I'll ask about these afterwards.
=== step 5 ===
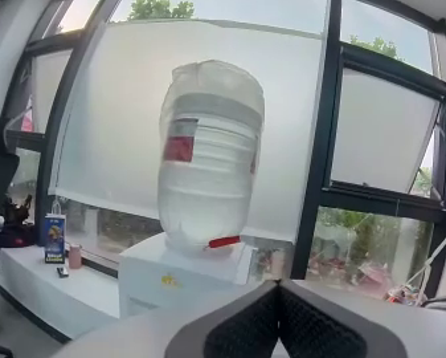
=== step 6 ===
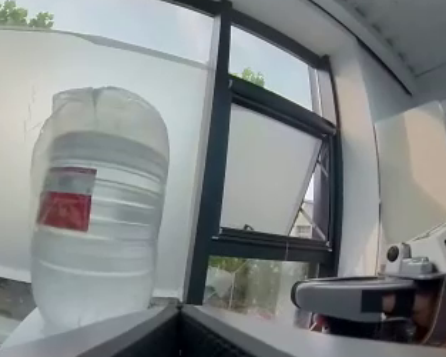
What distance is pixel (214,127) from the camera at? Around 101.2 cm.
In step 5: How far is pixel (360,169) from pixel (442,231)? Just about 69.0 cm.
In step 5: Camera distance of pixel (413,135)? It's roughly 87.5 cm from the lens.
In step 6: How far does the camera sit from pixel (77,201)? 27.3 cm, roughly.
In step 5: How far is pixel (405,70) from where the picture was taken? It's 79.5 cm away.
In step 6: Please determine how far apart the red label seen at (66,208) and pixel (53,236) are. Just about 4.9 cm.
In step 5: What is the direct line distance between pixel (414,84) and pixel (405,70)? About 11.4 cm, straight-line.
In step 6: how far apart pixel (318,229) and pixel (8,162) The distance is about 175.4 cm.
